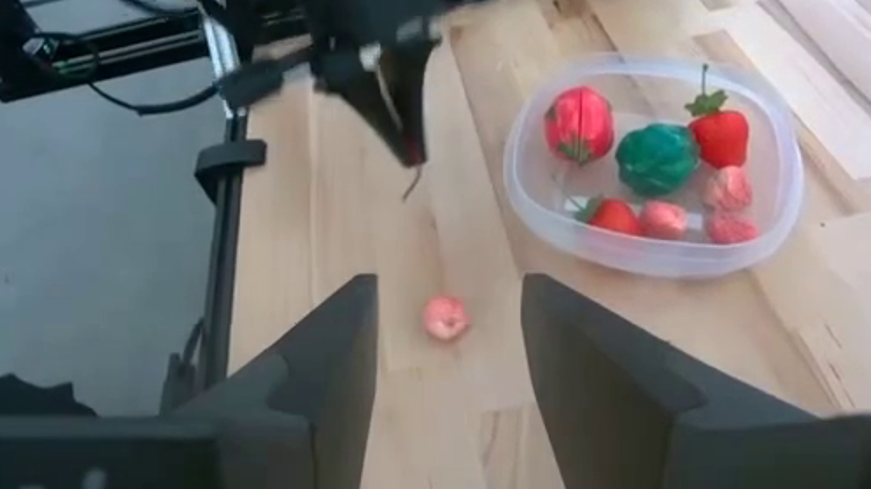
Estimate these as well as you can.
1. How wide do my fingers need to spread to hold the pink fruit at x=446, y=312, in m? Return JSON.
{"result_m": 0.026}
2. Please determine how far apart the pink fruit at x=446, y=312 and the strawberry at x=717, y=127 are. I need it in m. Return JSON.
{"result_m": 0.218}
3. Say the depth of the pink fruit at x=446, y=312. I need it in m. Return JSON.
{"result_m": 0.347}
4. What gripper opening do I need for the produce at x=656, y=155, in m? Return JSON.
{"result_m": 0.049}
